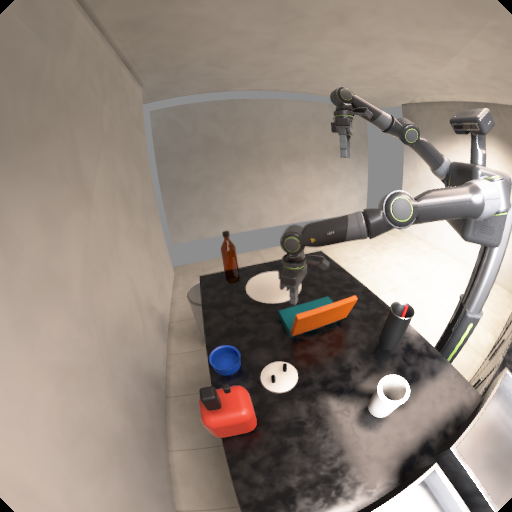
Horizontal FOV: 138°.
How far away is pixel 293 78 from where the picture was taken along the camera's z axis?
2.27 meters

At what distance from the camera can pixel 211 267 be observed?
10.189 feet

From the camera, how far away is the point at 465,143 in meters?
1.81

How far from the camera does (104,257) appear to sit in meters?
0.98

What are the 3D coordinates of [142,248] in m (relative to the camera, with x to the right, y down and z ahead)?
(-1.018, -0.067, 1.715)

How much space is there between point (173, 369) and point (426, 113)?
519.5 centimetres

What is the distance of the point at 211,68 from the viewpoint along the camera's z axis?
1.76 metres

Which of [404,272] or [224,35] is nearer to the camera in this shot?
[224,35]

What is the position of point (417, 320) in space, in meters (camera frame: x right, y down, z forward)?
(1.664, 0.665, 1.672)

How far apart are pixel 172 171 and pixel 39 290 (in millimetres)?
3586

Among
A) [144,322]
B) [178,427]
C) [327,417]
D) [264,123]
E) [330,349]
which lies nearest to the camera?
[327,417]

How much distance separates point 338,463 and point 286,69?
331.0cm

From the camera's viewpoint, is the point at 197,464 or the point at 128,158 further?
the point at 128,158

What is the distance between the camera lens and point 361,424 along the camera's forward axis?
1.216 feet

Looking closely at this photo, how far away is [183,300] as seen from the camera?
2.42 metres

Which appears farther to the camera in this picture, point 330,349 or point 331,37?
point 331,37

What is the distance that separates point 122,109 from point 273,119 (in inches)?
119.94

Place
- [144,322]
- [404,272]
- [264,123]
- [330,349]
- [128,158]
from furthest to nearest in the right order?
[264,123], [404,272], [128,158], [144,322], [330,349]

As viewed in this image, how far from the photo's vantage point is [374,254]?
3.01 meters

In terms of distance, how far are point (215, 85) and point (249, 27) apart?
1590mm

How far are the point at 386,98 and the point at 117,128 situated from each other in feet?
13.88

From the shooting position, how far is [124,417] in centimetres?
66.9

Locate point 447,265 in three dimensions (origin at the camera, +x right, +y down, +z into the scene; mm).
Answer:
(3079, 153, 2425)
